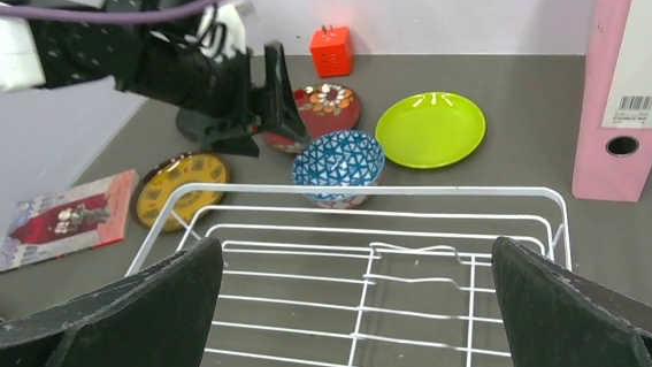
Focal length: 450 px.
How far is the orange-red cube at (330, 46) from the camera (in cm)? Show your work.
Real size ~ 7.9 cm
Endpoints: (329, 28), (333, 75)
Size in the image = sqrt((333 - 329)**2 + (75 - 28)**2) = 47 px
Distance = focal length * real size / size in the image = 450 * 7.9 / 47 = 75.6 cm
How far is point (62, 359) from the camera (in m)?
0.069
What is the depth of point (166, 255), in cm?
58.6
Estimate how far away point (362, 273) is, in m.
0.514
